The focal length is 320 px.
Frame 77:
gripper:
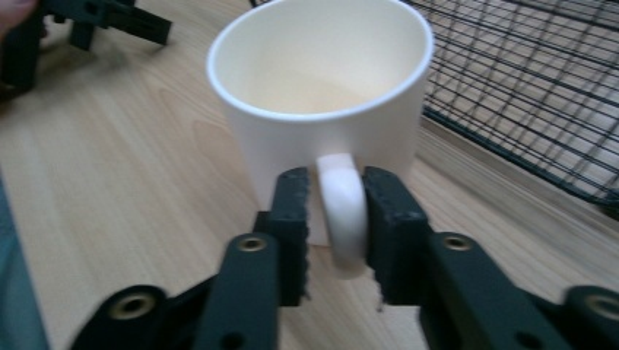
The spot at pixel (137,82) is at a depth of 11.0 inches.
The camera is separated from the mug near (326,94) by 6.5 inches.
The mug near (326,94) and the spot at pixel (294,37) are 1.3 inches apart.
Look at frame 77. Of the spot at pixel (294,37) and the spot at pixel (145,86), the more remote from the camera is the spot at pixel (145,86).
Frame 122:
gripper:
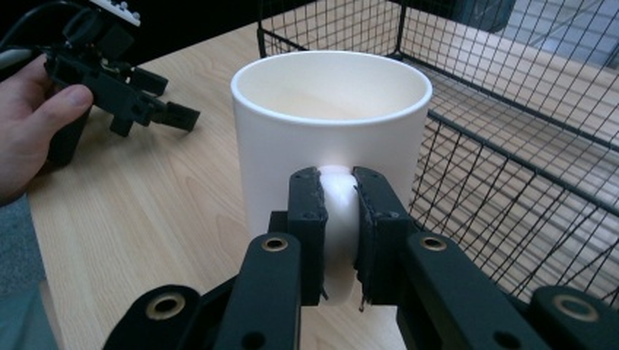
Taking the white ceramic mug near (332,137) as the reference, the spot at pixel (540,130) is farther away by 8.8 inches.
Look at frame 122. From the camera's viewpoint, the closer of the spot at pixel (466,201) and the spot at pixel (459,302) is the spot at pixel (459,302).
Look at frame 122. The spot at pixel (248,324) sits 1.9 inches from the camera.
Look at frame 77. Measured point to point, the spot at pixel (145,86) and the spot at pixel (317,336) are 9.7 inches apart.
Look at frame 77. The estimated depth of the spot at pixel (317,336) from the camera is 5.5 inches.
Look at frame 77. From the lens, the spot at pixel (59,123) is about 10.1 inches away.
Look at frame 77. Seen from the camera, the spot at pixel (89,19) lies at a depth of 9.7 inches.
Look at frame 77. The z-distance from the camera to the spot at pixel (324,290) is 5.9 inches.
